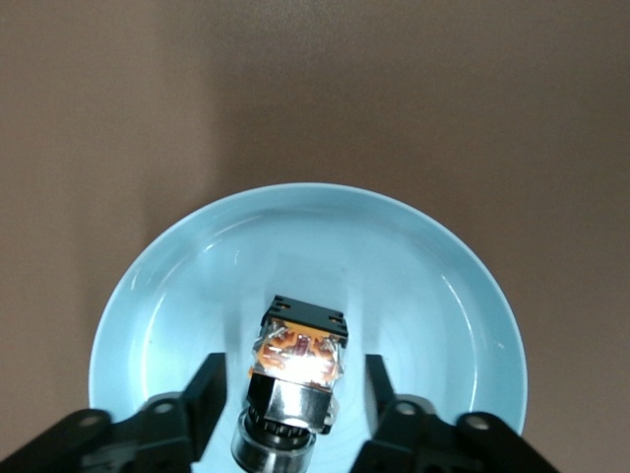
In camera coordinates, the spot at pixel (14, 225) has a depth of 6.7 inches.
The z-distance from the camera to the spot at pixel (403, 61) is 6.3 inches.
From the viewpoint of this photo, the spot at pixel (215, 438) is 7.0 inches away.
